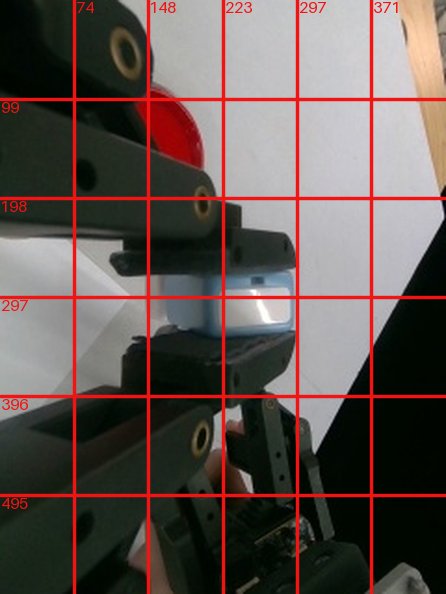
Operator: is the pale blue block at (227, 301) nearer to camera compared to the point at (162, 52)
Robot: Yes.
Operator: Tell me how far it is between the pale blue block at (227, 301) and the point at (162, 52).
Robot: Approximately 0.174 m.
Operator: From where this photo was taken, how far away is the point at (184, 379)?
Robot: Approximately 0.087 m.
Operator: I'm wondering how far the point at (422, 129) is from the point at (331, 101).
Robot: Approximately 0.172 m.
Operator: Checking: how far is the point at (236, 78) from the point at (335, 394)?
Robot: Approximately 0.358 m.
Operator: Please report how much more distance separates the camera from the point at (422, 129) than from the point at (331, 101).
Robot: Approximately 0.111 m.
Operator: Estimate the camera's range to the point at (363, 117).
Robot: Approximately 0.344 m.
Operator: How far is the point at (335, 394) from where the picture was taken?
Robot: Approximately 0.471 m.
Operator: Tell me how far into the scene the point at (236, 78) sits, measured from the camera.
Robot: Approximately 0.244 m.
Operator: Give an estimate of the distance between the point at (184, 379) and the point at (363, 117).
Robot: Approximately 0.338 m.
